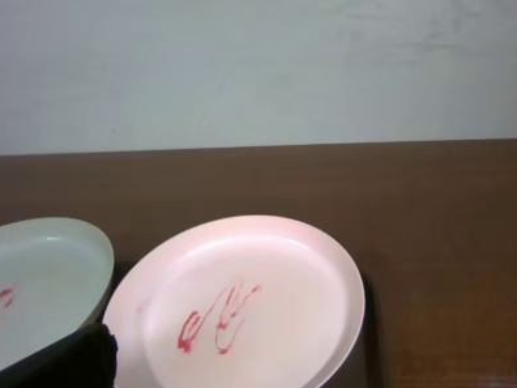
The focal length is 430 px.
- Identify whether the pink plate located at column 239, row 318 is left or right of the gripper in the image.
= left
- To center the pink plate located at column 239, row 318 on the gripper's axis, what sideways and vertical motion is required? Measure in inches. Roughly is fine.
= left by 2 / down by 6
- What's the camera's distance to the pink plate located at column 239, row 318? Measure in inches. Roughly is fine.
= 13
